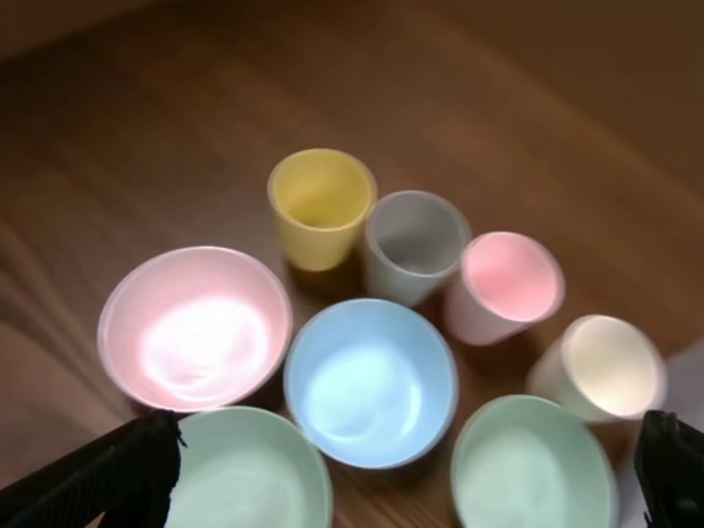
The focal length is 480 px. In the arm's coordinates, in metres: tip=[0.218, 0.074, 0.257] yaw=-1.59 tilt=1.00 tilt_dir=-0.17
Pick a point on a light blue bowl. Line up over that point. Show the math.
Light blue bowl: pixel (370, 374)
Spot straight below the gripper: (319, 503)
Error right in the picture: about 0.033 m
Error up in the picture: about 0.096 m
Picture right, in the arm's axes = (cos(yaw), sin(yaw)) = (cos(-1.59), sin(-1.59)) = (-0.019, -1.000)
Picture up, in the arm's axes = (-sin(yaw), cos(yaw)) = (1.000, -0.019)
Move = error right * picture right + error up * picture up = 0.033 * (-0.019, -1.000) + 0.096 * (1.000, -0.019) = (0.095, -0.035) m
Target = tip + move = (0.218, 0.074) + (0.095, -0.035) = (0.313, 0.039) m
Length of the move = sqrt(0.095^2 + (-0.035)^2) = 0.101 m
Lined up before the move (within 0.02 m)? 0.101 >= 0.02, so no
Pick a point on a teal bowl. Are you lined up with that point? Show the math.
Teal bowl: pixel (533, 481)
Spot straight below the gripper: (319, 503)
Error right in the picture: about 0.165 m
Error up in the picture: about 0.021 m
Picture right, in the arm's axes = (cos(yaw), sin(yaw)) = (cos(-1.59), sin(-1.59)) = (-0.019, -1.000)
Picture up, in the arm's axes = (-sin(yaw), cos(yaw)) = (1.000, -0.019)
Move = error right * picture right + error up * picture up = 0.165 * (-0.019, -1.000) + 0.021 * (1.000, -0.019) = (0.018, -0.165) m
Target = tip + move = (0.218, 0.074) + (0.018, -0.165) = (0.236, -0.091) m
Length of the move = sqrt(0.018^2 + (-0.165)^2) = 0.166 m
Lined up (within 0.02 m)? 0.166 >= 0.02, so no
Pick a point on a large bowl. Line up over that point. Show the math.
Large bowl: pixel (194, 324)
Spot straight below the gripper: (319, 503)
Error right in the picture: about -0.105 m
Error up in the picture: about 0.123 m
Picture right, in the arm's axes = (cos(yaw), sin(yaw)) = (cos(-1.59), sin(-1.59)) = (-0.019, -1.000)
Picture up, in the arm's axes = (-sin(yaw), cos(yaw)) = (1.000, -0.019)
Move = error right * picture right + error up * picture up = -0.105 * (-0.019, -1.000) + 0.123 * (1.000, -0.019) = (0.125, 0.103) m
Target = tip + move = (0.218, 0.074) + (0.125, 0.103) = (0.343, 0.177) m
Length of the move = sqrt(0.125^2 + 0.103^2) = 0.162 m
Lined up before the move (within 0.02 m)? 0.162 >= 0.02, so no
